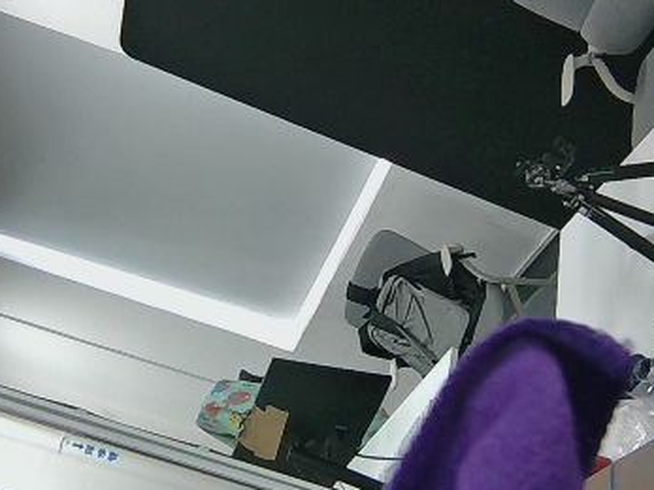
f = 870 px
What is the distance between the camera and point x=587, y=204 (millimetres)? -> 1344 mm
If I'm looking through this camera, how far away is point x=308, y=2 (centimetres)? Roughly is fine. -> 290 cm
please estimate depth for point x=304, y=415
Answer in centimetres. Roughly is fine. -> 229 cm
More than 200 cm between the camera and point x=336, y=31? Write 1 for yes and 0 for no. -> 1
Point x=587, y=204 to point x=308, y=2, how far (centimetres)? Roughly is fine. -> 179 cm
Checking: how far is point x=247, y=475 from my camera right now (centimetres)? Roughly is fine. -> 139 cm
